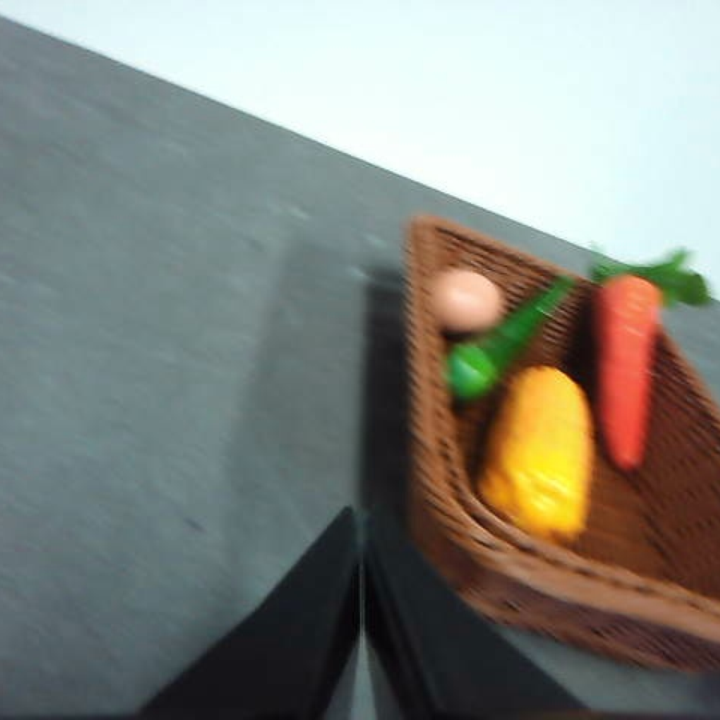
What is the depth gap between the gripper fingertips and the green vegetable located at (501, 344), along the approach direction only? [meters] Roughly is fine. 0.28 m
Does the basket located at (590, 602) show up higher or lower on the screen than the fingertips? lower
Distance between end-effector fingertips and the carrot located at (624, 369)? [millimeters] 346 mm
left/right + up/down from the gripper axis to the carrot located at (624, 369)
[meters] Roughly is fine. 0.16 m right; 0.08 m down
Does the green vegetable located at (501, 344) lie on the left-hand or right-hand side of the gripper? right
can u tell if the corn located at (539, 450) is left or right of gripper right
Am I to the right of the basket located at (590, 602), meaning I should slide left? no
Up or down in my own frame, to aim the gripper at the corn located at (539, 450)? down
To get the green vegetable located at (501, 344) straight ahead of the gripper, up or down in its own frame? down
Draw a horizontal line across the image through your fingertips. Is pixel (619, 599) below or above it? below
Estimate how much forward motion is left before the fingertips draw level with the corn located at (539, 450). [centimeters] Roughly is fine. 16 cm
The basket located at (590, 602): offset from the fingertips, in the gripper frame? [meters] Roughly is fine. 0.07 m right; 0.08 m down; 0.08 m forward
